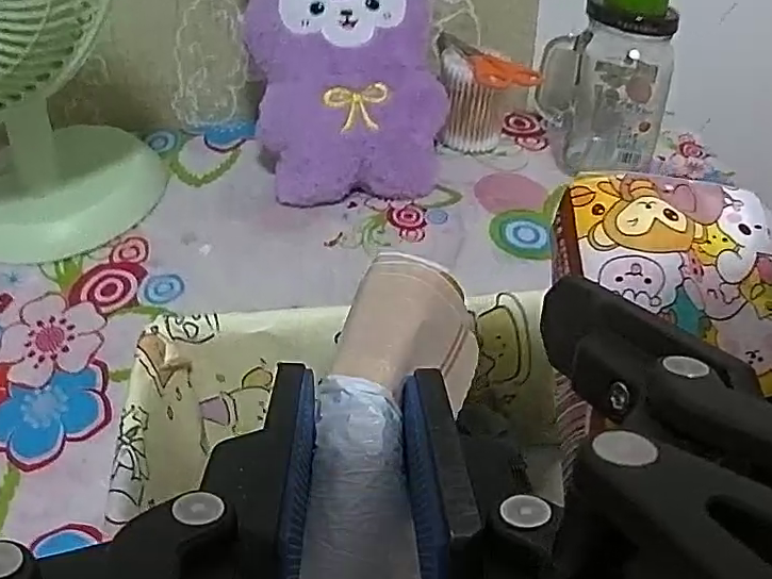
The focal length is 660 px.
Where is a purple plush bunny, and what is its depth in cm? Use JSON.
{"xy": [334, 20], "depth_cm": 44.2}
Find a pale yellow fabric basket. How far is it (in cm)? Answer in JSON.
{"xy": [204, 371], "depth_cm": 23.8}
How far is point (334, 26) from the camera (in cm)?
44.1
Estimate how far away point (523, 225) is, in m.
0.450
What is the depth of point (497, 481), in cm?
8.2
